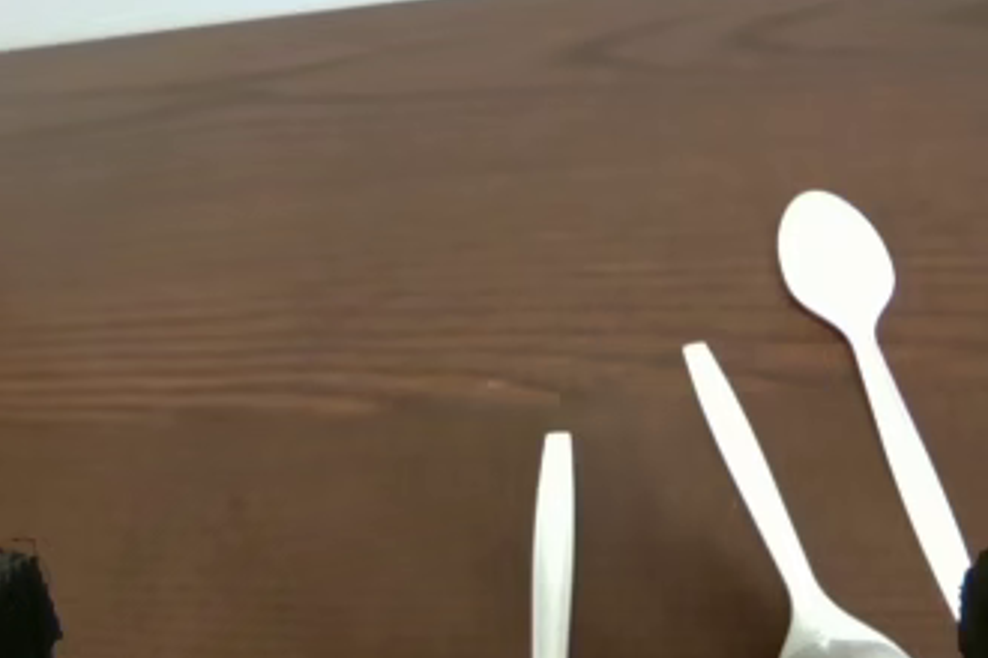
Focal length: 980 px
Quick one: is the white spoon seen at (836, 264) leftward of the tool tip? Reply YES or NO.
NO
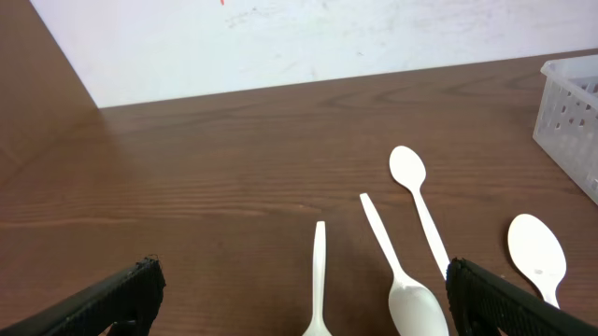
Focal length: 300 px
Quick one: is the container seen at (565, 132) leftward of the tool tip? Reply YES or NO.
NO
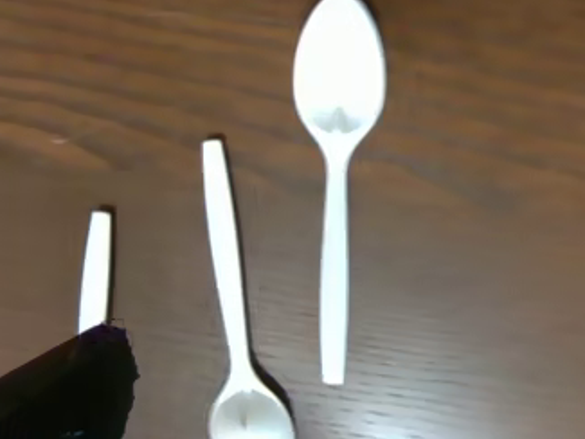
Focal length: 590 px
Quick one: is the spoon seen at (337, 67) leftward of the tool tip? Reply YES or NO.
YES
